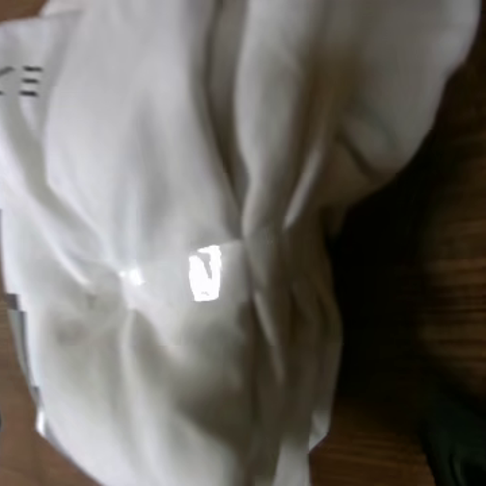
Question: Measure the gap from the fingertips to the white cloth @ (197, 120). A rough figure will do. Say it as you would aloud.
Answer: Six centimetres

